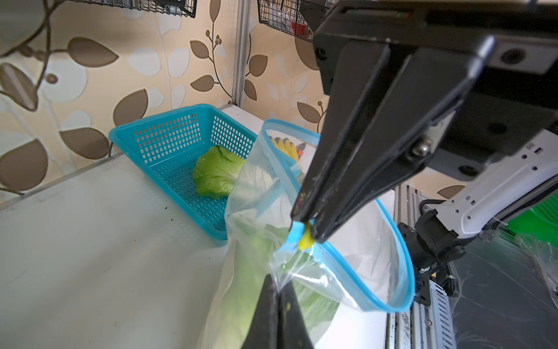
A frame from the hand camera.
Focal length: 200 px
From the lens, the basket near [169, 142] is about 51.4 cm away.
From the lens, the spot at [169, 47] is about 52.7 cm away.
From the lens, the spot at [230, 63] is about 76.9 cm away.
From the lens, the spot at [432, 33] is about 7.1 cm away.
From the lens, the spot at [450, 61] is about 6.6 cm away.
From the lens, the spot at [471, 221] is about 34.8 cm away.
